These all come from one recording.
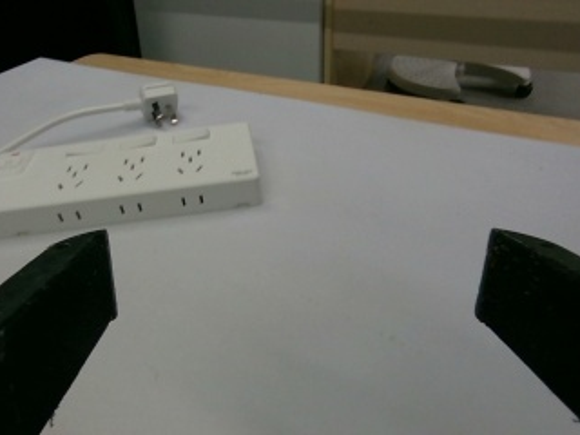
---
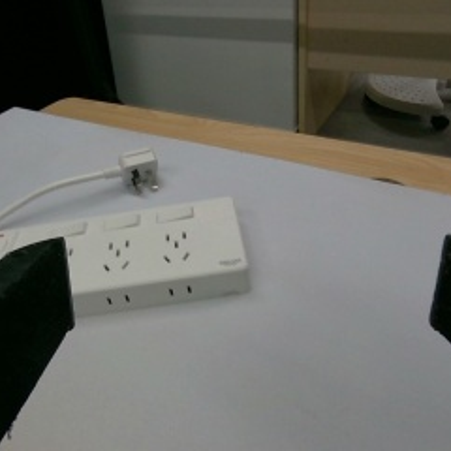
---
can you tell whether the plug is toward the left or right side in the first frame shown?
Left
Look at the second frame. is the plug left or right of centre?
Left
